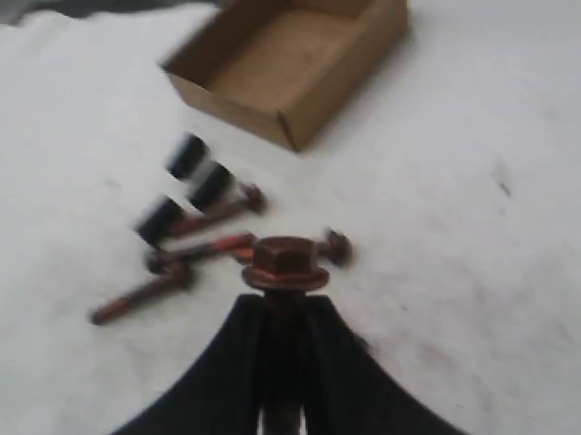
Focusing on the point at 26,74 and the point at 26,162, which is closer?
the point at 26,162

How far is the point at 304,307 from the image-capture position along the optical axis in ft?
0.356

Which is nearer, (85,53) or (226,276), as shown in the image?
(226,276)

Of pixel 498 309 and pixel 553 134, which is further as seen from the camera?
pixel 553 134

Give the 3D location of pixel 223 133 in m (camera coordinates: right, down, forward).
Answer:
(-0.058, -0.072, 0.410)

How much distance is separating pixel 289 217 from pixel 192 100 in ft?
0.557

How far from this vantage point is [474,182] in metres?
0.301

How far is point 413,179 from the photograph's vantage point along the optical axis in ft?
1.043

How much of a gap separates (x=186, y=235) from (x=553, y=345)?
0.779 feet

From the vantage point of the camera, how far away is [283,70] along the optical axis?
0.435m

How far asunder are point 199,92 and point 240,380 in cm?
35.7

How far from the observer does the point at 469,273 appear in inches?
10.55

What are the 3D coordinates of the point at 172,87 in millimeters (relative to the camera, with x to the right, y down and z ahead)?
(-118, -131, 481)

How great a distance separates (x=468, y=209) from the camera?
11.49 inches

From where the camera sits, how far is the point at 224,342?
0.092 metres

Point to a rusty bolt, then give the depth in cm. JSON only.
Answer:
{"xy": [284, 262], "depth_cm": 11.1}

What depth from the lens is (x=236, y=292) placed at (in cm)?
31.0

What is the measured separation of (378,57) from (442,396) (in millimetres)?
260
